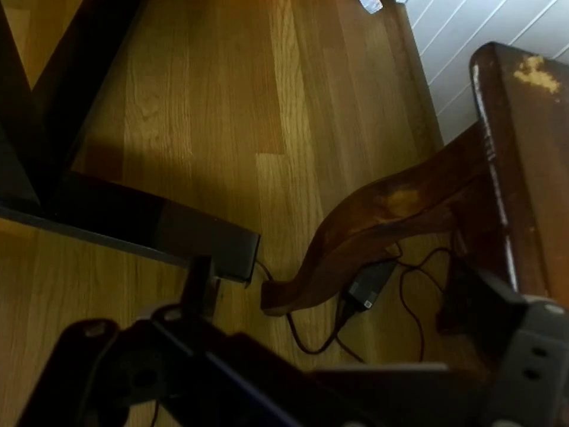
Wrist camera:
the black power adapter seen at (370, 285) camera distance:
72.8cm
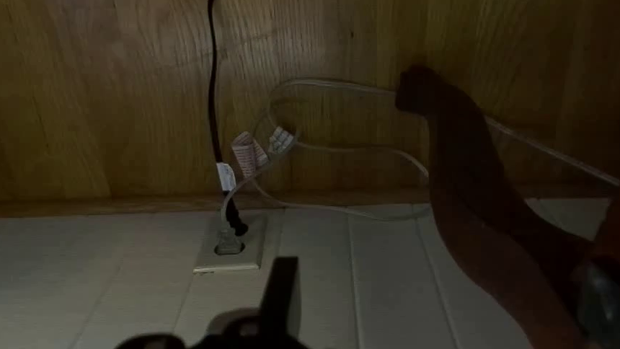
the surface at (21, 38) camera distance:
60.3cm
